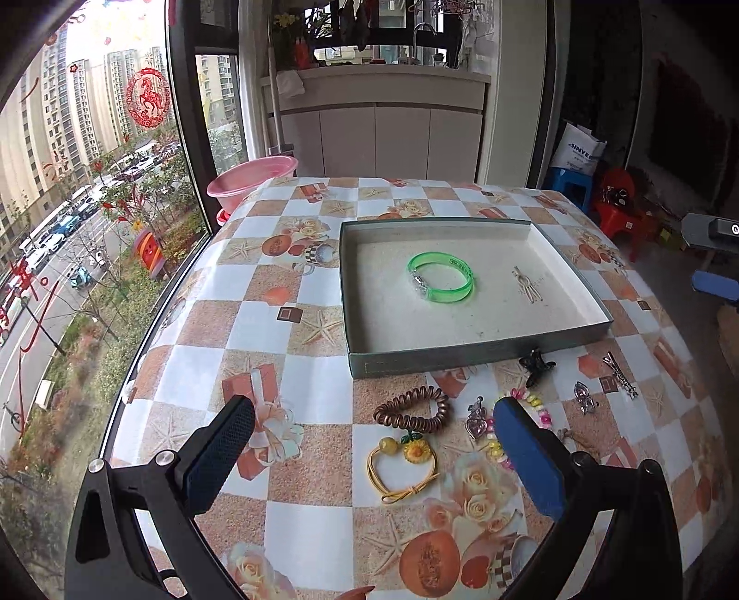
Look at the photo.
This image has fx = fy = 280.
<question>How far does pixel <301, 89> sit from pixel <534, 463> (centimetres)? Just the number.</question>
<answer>158.2</answer>
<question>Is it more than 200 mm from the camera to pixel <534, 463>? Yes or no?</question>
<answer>No</answer>
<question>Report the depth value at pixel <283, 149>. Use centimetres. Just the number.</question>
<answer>123.9</answer>
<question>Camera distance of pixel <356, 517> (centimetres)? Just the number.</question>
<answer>16.2</answer>
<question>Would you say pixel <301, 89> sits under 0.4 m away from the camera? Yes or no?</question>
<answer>No</answer>
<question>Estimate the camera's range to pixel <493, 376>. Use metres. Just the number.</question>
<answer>0.238</answer>
